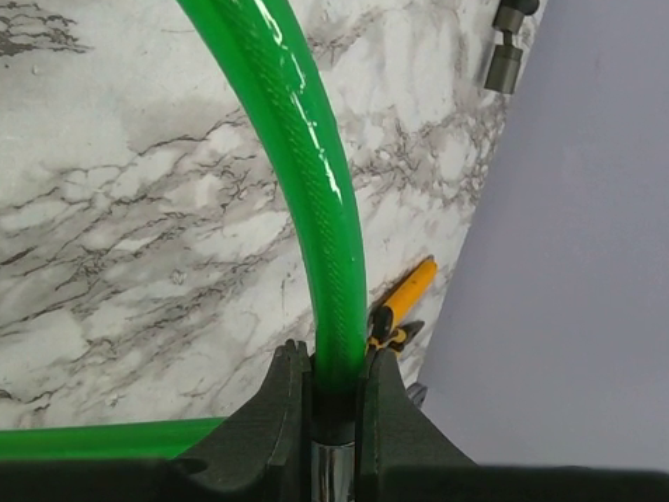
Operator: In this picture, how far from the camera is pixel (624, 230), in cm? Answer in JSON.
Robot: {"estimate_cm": 63.8}
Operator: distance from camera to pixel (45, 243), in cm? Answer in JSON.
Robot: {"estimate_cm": 21.3}
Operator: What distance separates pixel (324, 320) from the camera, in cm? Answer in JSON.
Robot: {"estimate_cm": 12.2}
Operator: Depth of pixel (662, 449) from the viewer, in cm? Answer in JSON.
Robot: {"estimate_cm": 65.1}
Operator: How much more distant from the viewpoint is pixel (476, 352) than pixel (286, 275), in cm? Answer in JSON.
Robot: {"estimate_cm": 39.2}
